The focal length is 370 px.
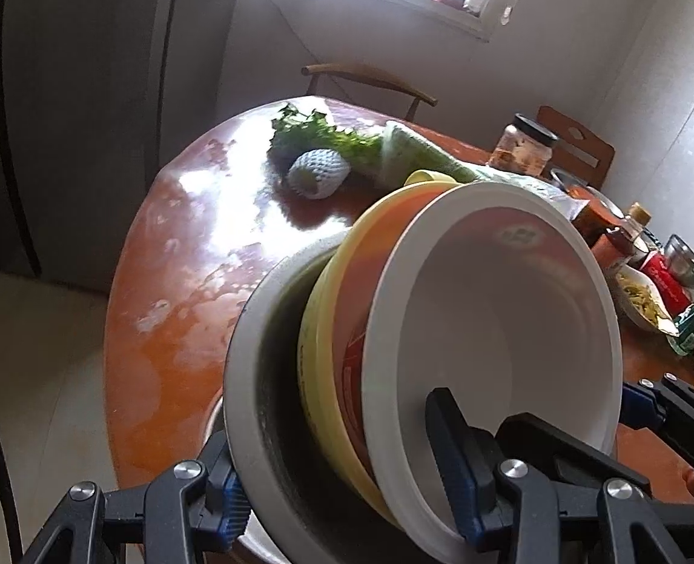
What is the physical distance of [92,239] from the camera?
34.71 inches

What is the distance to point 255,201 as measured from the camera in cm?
37.4

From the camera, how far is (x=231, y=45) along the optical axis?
1085mm

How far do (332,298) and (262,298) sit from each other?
0.025m

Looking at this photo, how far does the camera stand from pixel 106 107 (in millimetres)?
630

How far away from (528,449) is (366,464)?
5.8cm

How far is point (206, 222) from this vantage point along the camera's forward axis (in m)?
0.329

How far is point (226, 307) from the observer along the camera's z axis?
0.889 feet

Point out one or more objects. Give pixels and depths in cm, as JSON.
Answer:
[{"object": "white bowl", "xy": [510, 314], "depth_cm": 13.0}, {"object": "yellow bowl", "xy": [333, 301], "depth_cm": 8.1}, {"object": "grey metal bowl", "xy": [261, 423], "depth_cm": 7.8}]

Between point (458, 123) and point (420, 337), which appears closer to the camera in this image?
point (420, 337)

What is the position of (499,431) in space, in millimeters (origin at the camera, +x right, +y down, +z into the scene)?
(48, 47, 104)

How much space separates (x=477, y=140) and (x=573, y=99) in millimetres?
513

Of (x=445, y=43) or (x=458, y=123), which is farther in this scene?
(x=458, y=123)

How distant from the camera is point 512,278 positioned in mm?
124

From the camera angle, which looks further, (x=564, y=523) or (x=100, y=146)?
(x=100, y=146)

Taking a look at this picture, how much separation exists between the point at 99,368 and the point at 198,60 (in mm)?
924

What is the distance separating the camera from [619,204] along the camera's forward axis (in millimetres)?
1151

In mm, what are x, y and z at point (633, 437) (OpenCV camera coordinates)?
(322, 170, 297)
